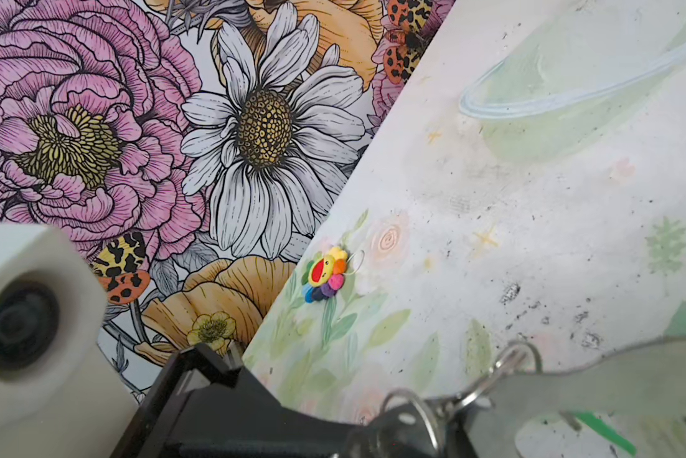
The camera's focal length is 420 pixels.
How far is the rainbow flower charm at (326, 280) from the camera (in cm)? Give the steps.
Physical size ~ 5.6 cm
Endpoints: (326, 252), (326, 298)
Apparent size = 298 - 252 = 46 px
Depth = focal length * physical size / apparent size = 420 * 5.6 / 46 = 51.1 cm
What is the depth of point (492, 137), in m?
0.43
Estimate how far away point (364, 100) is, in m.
0.68
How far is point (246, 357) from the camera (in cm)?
58.2
